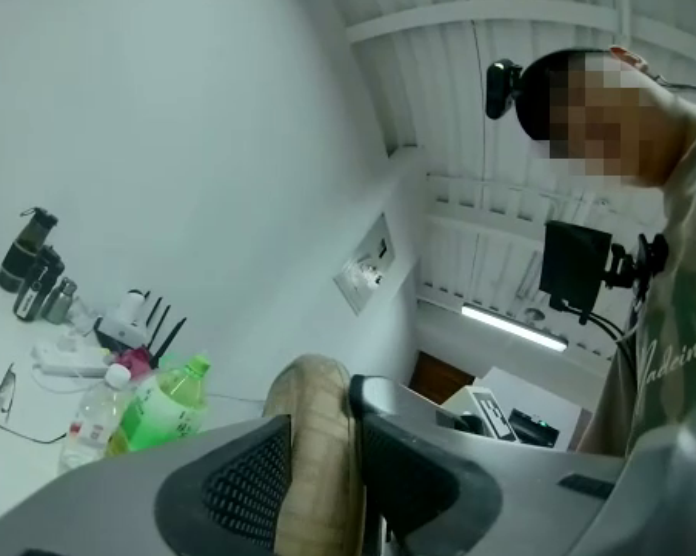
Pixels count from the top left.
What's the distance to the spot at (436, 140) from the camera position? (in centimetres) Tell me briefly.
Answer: The z-distance from the camera to the spot at (436, 140) is 169.7 centimetres.
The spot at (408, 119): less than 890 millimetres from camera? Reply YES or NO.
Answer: NO.
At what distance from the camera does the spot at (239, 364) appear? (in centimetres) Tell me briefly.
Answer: The camera is separated from the spot at (239, 364) by 106.7 centimetres.
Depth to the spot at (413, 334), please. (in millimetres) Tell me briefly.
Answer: Looking through the camera, the spot at (413, 334) is about 4002 millimetres away.
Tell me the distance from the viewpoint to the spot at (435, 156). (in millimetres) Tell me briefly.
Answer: Relative to the camera, the spot at (435, 156) sits at a depth of 1817 millimetres.
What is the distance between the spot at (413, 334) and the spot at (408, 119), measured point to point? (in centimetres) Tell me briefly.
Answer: As the crow flies, the spot at (413, 334) to the spot at (408, 119) is 331.2 centimetres.
